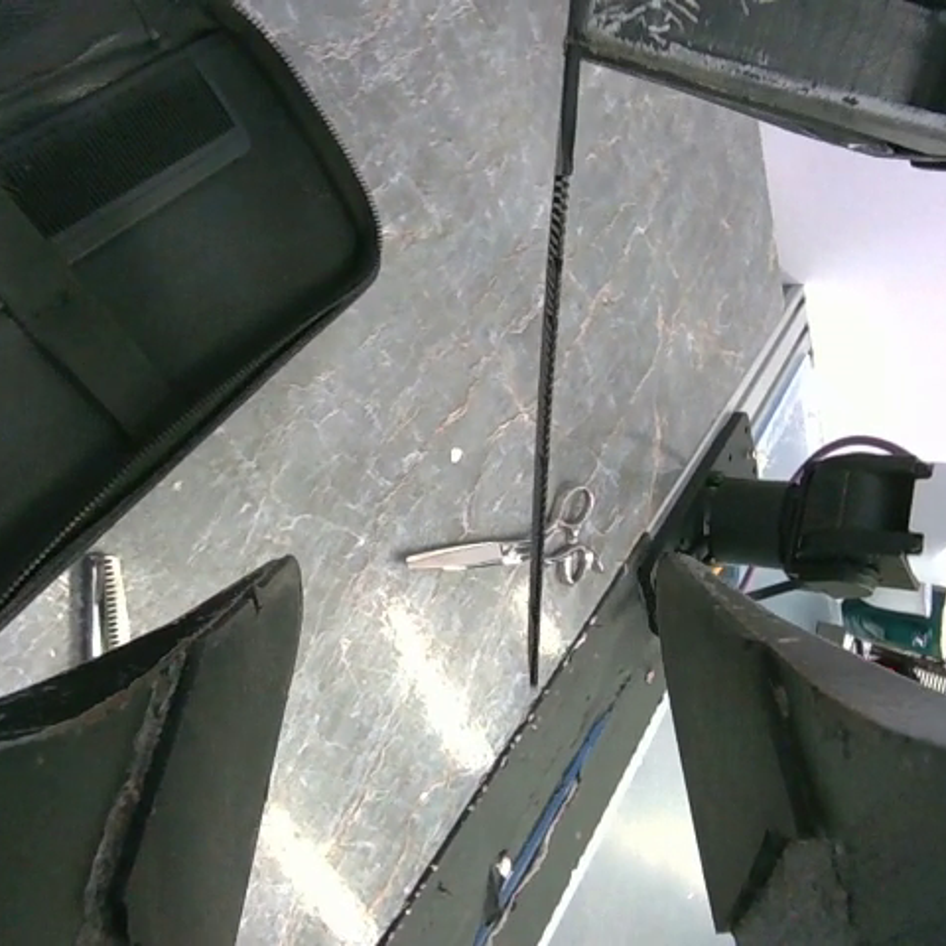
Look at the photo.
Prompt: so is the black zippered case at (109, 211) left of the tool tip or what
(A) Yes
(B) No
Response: (A) Yes

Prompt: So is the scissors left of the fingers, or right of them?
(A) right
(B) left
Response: (A) right

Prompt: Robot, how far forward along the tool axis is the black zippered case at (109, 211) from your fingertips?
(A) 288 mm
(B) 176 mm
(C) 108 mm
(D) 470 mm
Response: (C) 108 mm

